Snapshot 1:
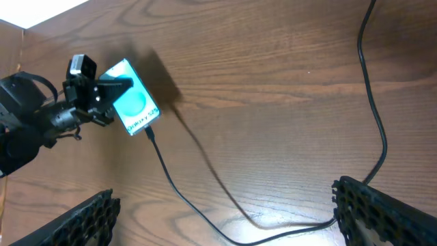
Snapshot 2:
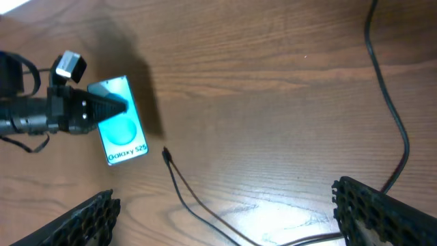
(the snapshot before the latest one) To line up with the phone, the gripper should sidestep left.
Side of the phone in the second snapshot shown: left.
